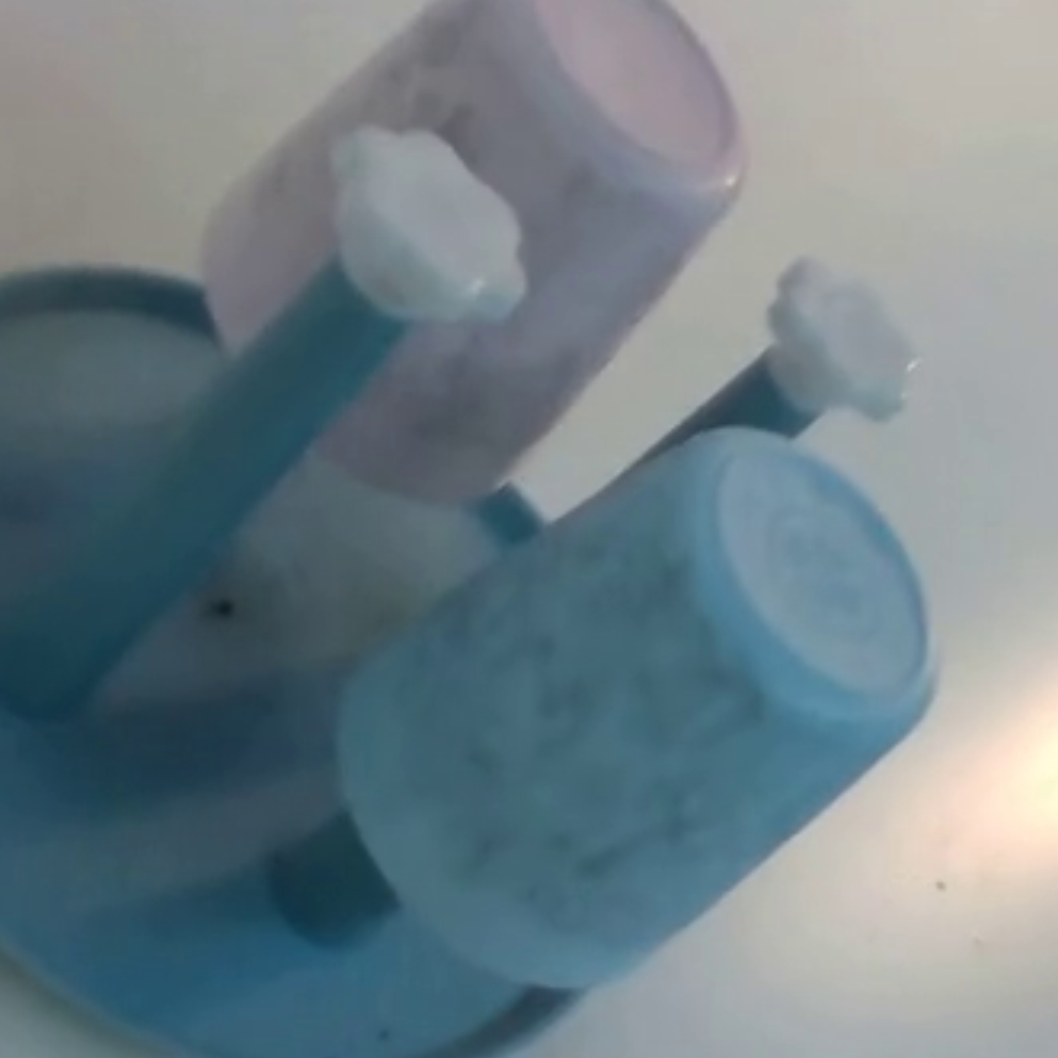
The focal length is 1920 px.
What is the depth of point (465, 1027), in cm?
40.0
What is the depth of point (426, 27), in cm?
34.0
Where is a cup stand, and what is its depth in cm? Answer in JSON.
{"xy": [103, 842], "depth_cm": 36.9}
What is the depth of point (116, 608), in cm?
35.3
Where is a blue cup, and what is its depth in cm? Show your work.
Location: (580, 749)
Edge pixels: (479, 576), (723, 892)
Size in pixels = sqrt((723 - 479)**2 + (892 - 576)**2) = 399 px
Physical size ~ 6.8 cm
Distance = focal length * physical size / size in pixels = 1920 * 6.8 / 399 = 32.7 cm
